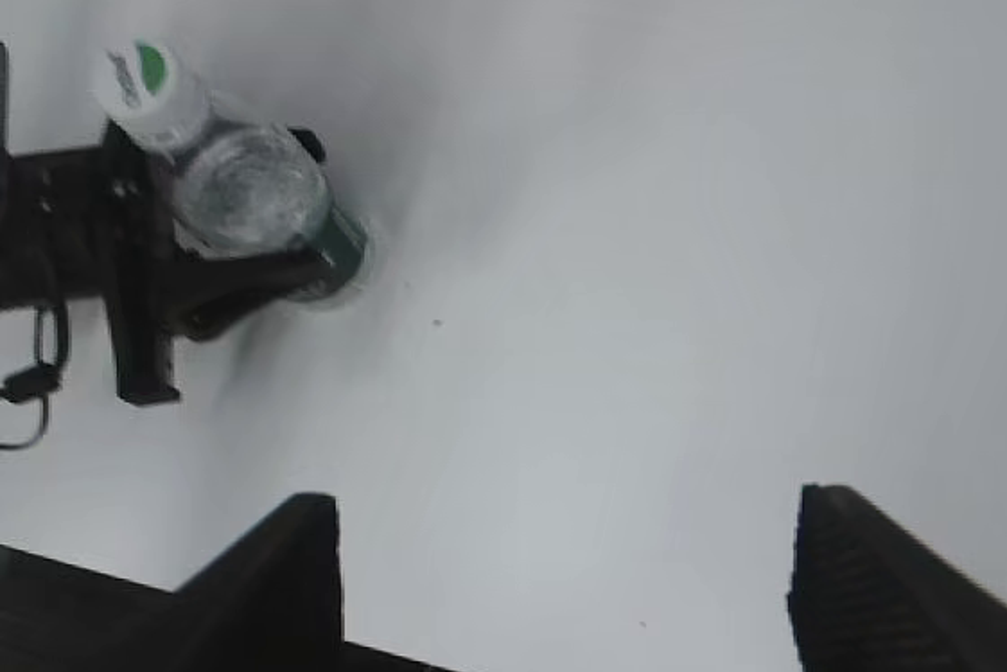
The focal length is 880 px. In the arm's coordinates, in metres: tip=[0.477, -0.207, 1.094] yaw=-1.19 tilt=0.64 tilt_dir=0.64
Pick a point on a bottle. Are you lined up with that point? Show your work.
Bottle: pixel (248, 191)
Spot straight below the gripper: (680, 544)
Error right in the image ≈ -0.166 m
Error up in the image ≈ 0.144 m
Image right, in the arm's axes = (cos(yaw), sin(yaw)) = (cos(-1.19), sin(-1.19)) = (0.372, -0.928)
Image up, in the arm's axes = (-sin(yaw), cos(yaw)) = (0.928, 0.372)
Move = error right · image right + error up · image up = -0.166 · (0.372, -0.928) + 0.144 · (0.928, 0.372) = (0.072, 0.208) m
Target = tip + move = (0.477, -0.207) + (0.072, 0.208) = (0.549, 0.001) m
Distance to move = √(0.072² + 0.208²) = 0.220 m
Lined up (within 0.02 m)? 0.220 ≥ 0.02, so no
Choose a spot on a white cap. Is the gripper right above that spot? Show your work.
White cap: pixel (146, 90)
Spot straight below the gripper: (680, 544)
Error right in the image ≈ -0.172 m
Error up in the image ≈ 0.158 m
Image right, in the arm's axes = (cos(yaw), sin(yaw)) = (cos(-1.19), sin(-1.19)) = (0.372, -0.928)
Image up, in the arm's axes = (-sin(yaw), cos(yaw)) = (0.928, 0.372)
Move = error right · image right + error up · image up = -0.172 · (0.372, -0.928) + 0.158 · (0.928, 0.372) = (0.083, 0.218) m
Target = tip + move = (0.477, -0.207) + (0.083, 0.218) = (0.560, 0.011) m
Distance to move = √(0.083² + 0.218²) = 0.233 m
Lined up (within 0.02 m)? 0.233 ≥ 0.02, so no
